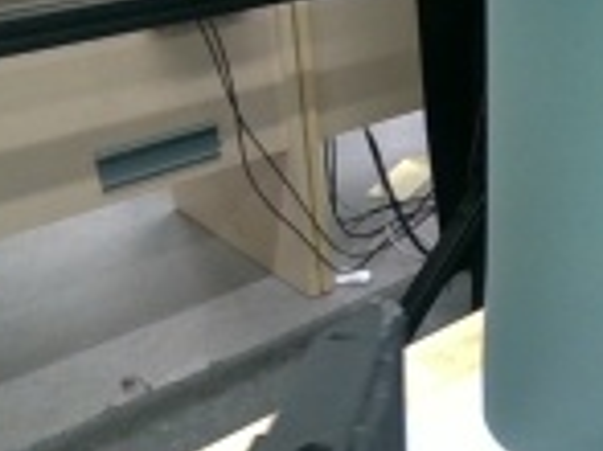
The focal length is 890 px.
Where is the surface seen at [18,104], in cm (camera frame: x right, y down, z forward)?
(-39.6, -16.8, 141.9)

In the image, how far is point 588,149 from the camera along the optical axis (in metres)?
0.083

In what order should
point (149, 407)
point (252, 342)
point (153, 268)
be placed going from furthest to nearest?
point (153, 268), point (252, 342), point (149, 407)

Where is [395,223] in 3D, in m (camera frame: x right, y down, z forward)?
(0.216, -0.004, 2.021)

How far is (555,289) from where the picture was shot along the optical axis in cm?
9.0

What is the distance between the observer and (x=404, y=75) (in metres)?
1.739

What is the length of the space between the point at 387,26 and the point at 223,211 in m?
0.579

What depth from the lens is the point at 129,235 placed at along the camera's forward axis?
85.96 inches

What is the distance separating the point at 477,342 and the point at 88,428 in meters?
1.123

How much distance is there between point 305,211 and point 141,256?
49.3 cm

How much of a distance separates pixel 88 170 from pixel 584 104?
1.465 meters

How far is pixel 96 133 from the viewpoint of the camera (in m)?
1.488

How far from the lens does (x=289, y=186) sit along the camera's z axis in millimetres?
1729

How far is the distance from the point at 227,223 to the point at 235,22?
60.7cm

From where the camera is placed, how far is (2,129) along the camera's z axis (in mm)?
1418

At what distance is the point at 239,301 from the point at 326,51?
0.546 metres

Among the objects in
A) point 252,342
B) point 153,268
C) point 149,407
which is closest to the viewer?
point 149,407

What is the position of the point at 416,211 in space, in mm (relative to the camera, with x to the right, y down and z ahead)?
(265, -32, 2041)

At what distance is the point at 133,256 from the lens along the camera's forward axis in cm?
208.6

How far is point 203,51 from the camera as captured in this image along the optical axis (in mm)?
1522

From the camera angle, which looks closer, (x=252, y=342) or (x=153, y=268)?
(x=252, y=342)
